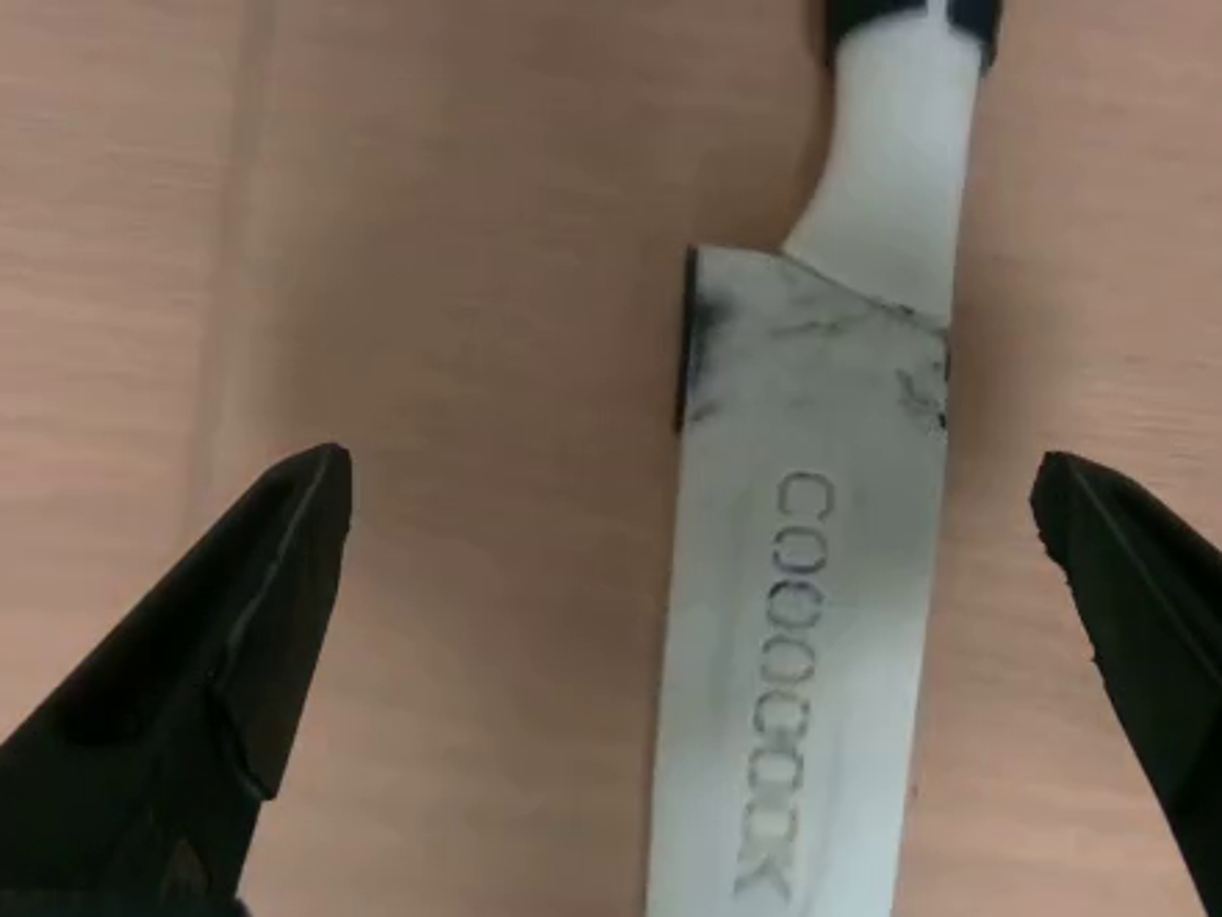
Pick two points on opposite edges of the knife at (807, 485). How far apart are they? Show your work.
Actual size: about 4.5 cm
Opposite edges: (679, 471), (943, 501)
Apparent size = sqrt((943 - 679)^2 + (501 - 471)^2) = 266 px
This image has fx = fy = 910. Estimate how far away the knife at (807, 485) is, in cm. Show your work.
Distance = focal length * actual size / apparent size = 910 * 4.5 / 266 = 15.4 cm
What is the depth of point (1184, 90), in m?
0.17
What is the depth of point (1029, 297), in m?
0.17
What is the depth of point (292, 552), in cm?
10.1
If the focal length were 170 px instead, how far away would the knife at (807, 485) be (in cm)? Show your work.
Distance = focal length * actual size / apparent size = 170 * 4.5 / 266 = 2.9 cm
